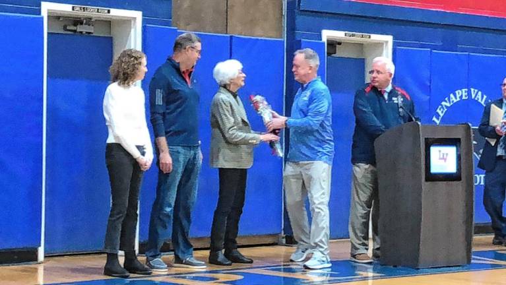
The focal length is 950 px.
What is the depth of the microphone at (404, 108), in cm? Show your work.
Edge pixels: (398, 94), (418, 121)
Real size across the line of sight ≈ 28.6 cm
Size in the image = √((418 − 398)² + (121 − 94)²) = 34 px
Depth = focal length × real size ÷ size in the image = 950 × 28.6 ÷ 34 = 799.1 cm
